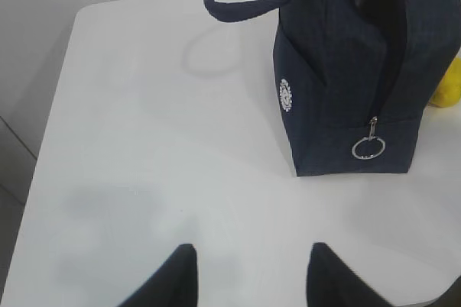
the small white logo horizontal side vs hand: right
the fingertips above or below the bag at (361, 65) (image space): below
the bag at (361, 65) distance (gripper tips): 23.0 cm
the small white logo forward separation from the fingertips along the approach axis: 30.4 cm
